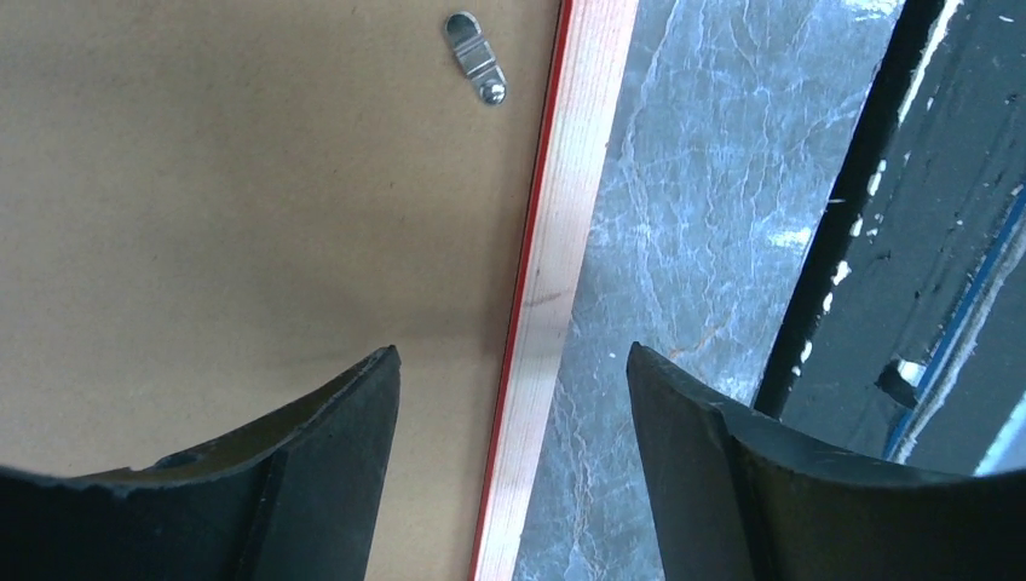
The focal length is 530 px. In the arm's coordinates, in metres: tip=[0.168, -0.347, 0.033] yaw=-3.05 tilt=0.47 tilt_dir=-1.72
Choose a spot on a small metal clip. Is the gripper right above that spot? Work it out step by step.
Small metal clip: at (472, 49)
Spot straight below the gripper: (510, 341)
Offset right in the image ≈ -0.009 m
Offset up in the image ≈ 0.080 m
Image right, in the arm's axes = (cos(yaw), sin(yaw)) = (cos(-3.05), sin(-3.05)) = (-0.996, -0.091)
Image up, in the arm's axes = (-sin(yaw), cos(yaw)) = (0.091, -0.996)
Move = offset right * image right + offset up * image up = -0.009 * (-0.996, -0.091) + 0.080 * (0.091, -0.996) = (0.016, -0.079) m
New position = tip + move = (0.168, -0.347) + (0.016, -0.079) = (0.184, -0.426) m
Length of the move = sqrt(0.016^2 + (-0.079)^2) = 0.081 m
Lined up (within 0.02 m)? 0.081 >= 0.02, so no
